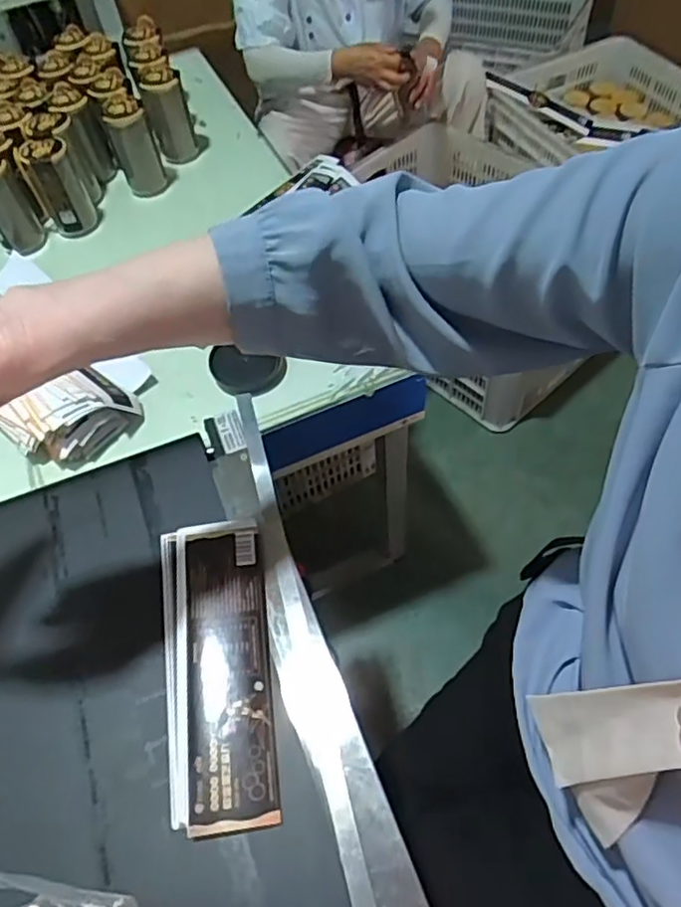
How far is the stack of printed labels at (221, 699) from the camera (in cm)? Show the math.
Endpoints: (203, 525), (227, 835)
Real size ≈ 25.2 cm
Apparent size = √((227 - 203)² + (835 - 525)²) = 311 px
Focal length ≈ 640 px
Depth = focal length × real size / apparent size = 640 × 25.2 / 311 = 51.9 cm
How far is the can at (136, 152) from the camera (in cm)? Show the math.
Endpoints: (113, 94), (155, 195)
Real size ≈ 17.8 cm
Apparent size = √((155 - 113)² + (195 - 94)²) = 109 px
Depth = focal length × real size / apparent size = 640 × 17.8 / 109 = 104.5 cm
